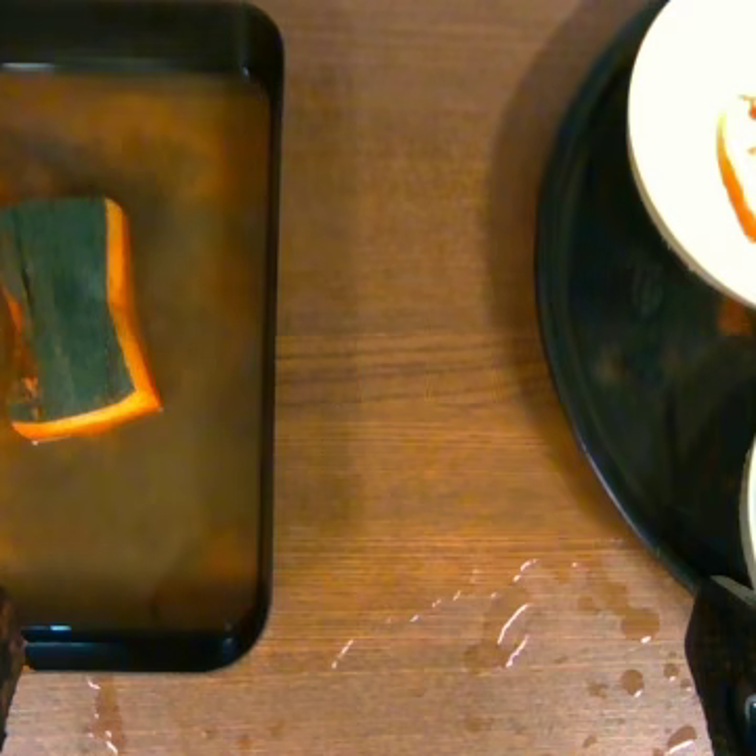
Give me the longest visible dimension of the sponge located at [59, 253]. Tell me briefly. 0.097 meters, roughly.
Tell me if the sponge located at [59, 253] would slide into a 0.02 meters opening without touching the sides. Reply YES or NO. NO
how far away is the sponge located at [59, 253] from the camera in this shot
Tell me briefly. The depth is 0.274 meters.
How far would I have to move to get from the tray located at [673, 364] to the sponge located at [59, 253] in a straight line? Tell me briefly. 0.267 meters or so.
